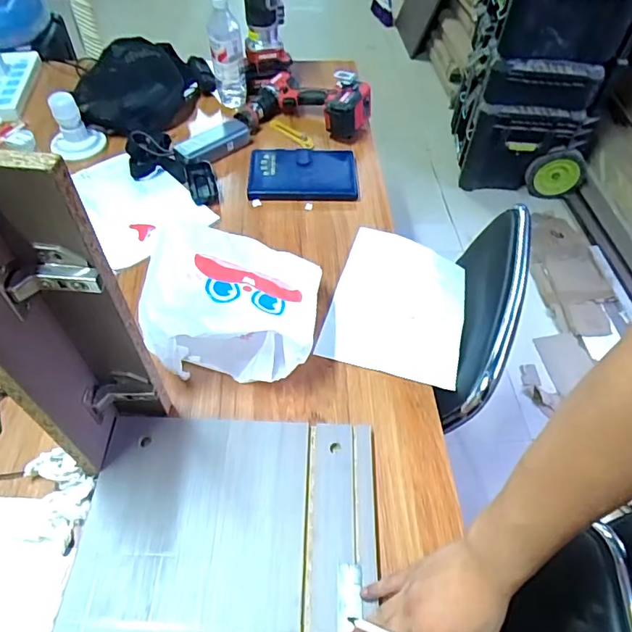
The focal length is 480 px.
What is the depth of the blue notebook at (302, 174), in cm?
96.1
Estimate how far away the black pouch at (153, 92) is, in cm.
108.2
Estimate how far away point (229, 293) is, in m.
0.615
